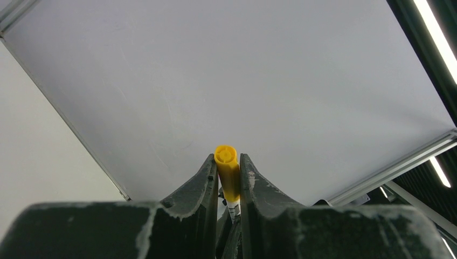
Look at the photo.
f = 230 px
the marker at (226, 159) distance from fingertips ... 0.026 m.
